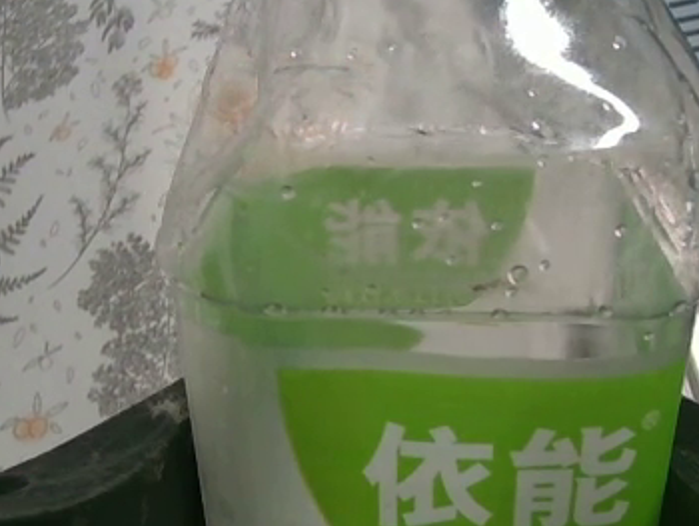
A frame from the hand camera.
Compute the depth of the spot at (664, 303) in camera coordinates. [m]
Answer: Approximately 0.069 meters.
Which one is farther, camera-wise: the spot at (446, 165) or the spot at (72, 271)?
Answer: The spot at (72, 271) is the farther one.
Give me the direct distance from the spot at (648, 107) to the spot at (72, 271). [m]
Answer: Straight line: 0.385 meters.
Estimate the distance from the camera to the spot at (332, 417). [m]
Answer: Close to 0.071 meters.
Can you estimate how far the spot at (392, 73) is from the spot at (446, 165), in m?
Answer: approx 0.011 meters
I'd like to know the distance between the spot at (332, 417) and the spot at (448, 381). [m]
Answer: Just about 0.011 meters.
